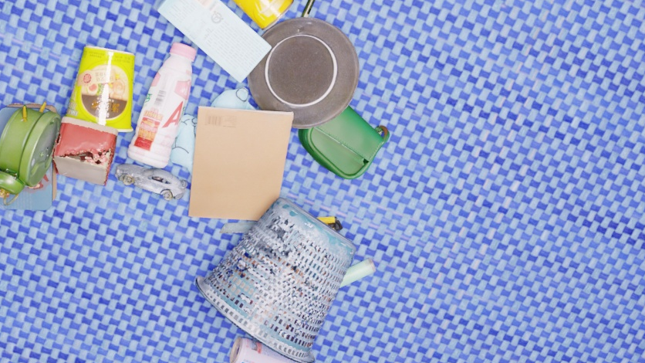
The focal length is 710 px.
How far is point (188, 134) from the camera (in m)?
1.133
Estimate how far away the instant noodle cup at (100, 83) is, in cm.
110.6
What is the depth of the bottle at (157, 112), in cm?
112.7
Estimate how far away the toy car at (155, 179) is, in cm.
116.6
